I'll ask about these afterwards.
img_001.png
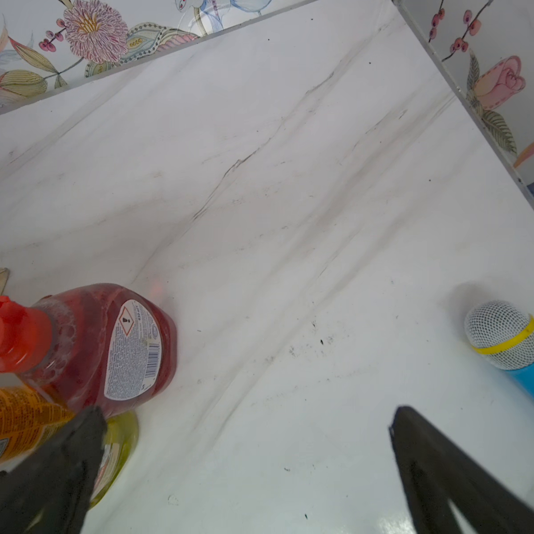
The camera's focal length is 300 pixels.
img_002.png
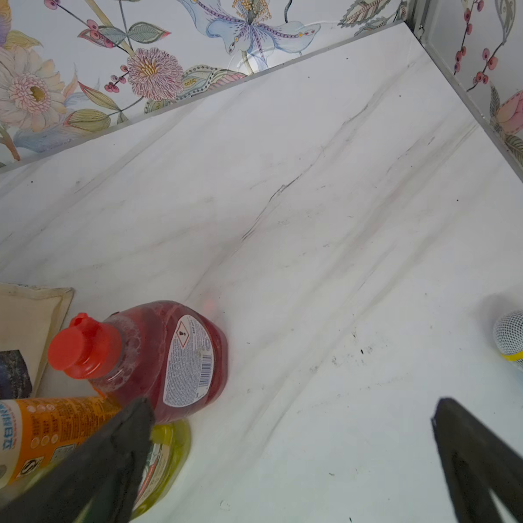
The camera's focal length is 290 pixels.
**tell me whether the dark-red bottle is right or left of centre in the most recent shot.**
left

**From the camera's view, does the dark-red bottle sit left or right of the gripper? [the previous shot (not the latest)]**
left

